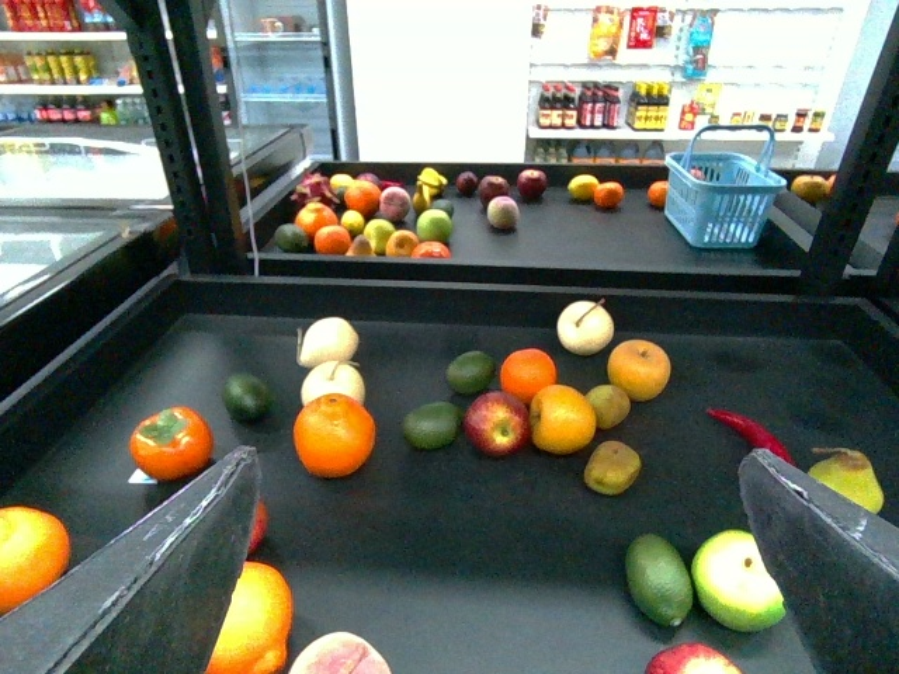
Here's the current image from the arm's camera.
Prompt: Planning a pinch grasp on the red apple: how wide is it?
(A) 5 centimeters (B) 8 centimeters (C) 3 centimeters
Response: B

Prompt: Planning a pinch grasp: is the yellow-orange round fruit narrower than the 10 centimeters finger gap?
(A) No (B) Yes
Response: B

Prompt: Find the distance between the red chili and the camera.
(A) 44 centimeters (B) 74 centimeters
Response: B

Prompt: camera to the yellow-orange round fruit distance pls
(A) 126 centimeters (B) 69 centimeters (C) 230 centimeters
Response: B

